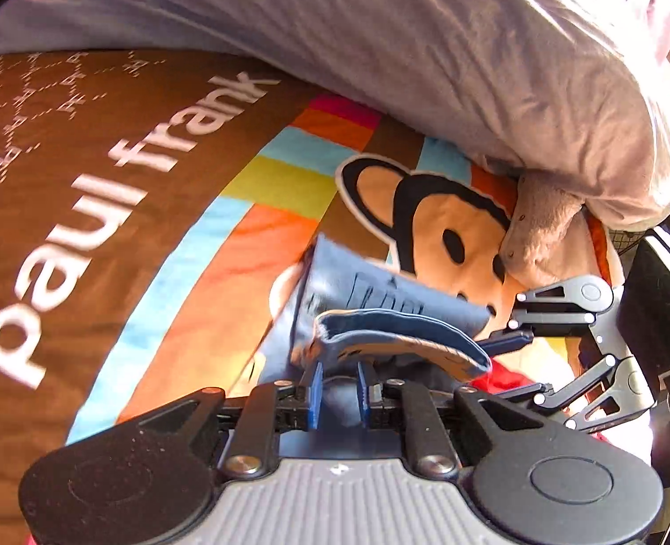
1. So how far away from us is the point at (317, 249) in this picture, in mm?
227 mm
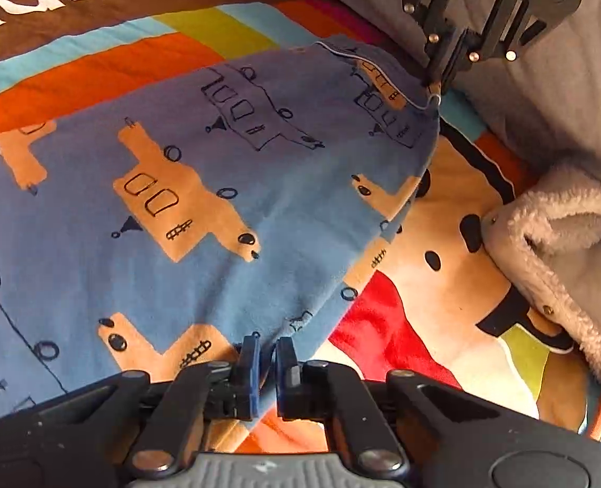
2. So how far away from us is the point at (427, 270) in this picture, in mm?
237 mm
